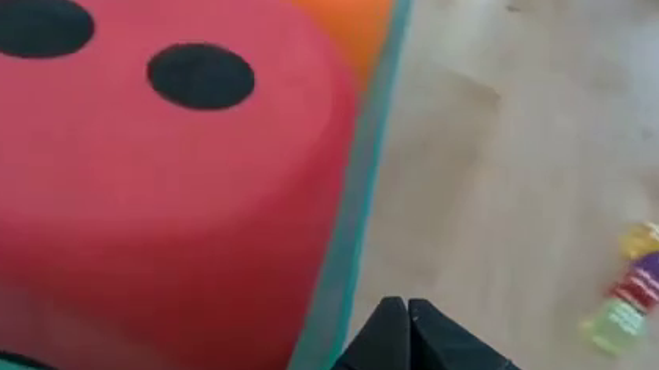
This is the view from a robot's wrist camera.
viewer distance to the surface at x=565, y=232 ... 199 millimetres
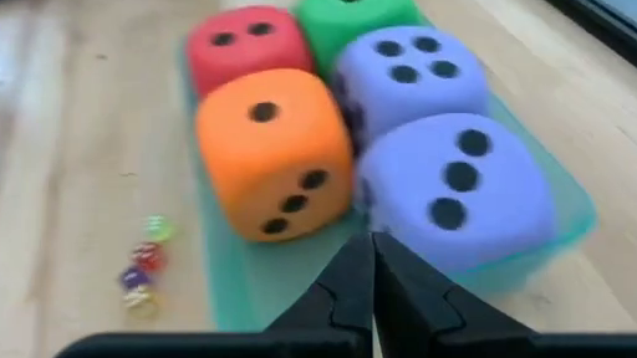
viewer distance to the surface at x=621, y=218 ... 253 millimetres
